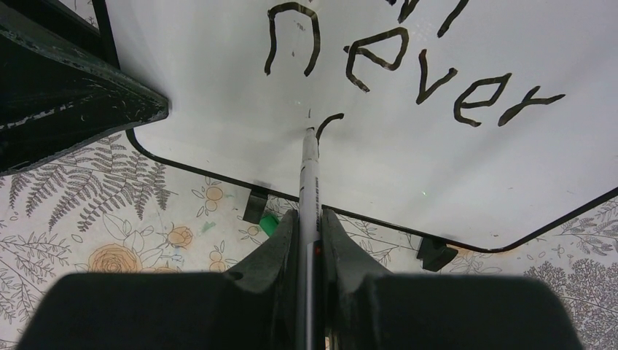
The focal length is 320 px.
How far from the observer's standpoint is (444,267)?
278mm

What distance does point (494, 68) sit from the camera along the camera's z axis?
13.9cm

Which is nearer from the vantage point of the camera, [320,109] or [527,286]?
[527,286]

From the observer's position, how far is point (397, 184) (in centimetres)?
20.9

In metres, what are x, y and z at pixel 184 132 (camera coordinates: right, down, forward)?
(-0.081, -0.029, 0.198)

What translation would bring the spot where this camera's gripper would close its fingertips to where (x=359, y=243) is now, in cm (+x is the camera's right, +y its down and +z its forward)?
(4.1, 3.7, 11.9)

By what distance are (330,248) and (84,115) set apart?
0.438 feet

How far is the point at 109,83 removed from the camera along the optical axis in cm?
14.4

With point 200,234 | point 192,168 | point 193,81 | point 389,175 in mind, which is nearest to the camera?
point 193,81

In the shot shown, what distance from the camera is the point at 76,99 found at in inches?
5.49

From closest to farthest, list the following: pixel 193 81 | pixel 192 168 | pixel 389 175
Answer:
pixel 193 81 < pixel 389 175 < pixel 192 168

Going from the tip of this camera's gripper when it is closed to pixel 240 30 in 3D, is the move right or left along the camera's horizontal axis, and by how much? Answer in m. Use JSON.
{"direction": "left", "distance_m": 0.032}

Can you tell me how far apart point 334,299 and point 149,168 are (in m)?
0.225

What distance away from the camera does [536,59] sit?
0.133 metres

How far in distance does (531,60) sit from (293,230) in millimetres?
124

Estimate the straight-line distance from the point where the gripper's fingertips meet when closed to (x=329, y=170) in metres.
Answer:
0.064

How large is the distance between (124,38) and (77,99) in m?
0.038

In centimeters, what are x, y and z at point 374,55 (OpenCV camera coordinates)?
(2.8, -5.6, 14.2)

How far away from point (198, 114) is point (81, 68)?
62 millimetres

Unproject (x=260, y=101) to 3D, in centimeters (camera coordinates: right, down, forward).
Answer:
(-2.8, -4.2, 17.1)

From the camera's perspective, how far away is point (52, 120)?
13.8 centimetres

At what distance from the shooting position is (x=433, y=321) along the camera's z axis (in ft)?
0.101

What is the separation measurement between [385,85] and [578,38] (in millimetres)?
77

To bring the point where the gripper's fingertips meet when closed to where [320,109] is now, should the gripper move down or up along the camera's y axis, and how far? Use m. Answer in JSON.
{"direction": "up", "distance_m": 0.055}

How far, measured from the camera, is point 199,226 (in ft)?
0.828

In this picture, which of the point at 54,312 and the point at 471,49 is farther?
the point at 471,49

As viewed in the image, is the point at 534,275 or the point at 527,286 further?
the point at 534,275
